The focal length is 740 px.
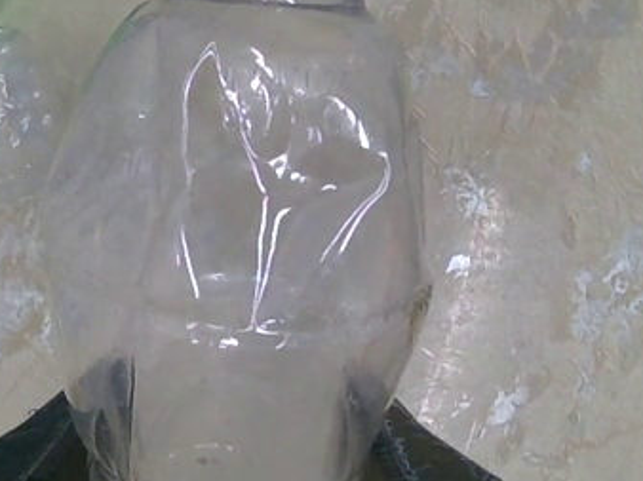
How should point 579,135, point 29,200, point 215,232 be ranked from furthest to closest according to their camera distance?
point 579,135 > point 29,200 > point 215,232

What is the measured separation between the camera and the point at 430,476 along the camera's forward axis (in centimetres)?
9.0

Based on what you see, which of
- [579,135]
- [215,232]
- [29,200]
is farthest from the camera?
[579,135]

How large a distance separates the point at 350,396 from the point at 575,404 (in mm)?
231

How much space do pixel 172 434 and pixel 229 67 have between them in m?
0.044

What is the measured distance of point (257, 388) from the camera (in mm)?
85

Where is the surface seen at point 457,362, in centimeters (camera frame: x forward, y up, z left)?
(29.6, -4.8, -5.3)

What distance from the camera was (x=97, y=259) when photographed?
0.291 feet

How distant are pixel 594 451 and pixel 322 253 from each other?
248mm

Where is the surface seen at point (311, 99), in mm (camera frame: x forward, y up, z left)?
(87, 16, 1)

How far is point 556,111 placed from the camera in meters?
0.322

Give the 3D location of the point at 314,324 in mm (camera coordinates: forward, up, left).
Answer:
(85, -10, 1)

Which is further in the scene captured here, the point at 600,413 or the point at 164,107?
the point at 600,413

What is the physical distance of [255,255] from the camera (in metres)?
0.084

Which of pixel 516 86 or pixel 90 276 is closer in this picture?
pixel 90 276

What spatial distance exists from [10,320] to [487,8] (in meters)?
0.238

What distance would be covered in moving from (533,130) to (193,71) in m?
0.257

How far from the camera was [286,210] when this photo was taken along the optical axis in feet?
0.277

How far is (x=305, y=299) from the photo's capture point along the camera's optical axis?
0.278 feet

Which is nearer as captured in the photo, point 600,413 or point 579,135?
point 600,413

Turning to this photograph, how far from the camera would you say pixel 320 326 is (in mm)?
86

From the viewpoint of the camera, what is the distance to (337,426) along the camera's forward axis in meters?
0.091

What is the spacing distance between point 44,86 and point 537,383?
0.715ft
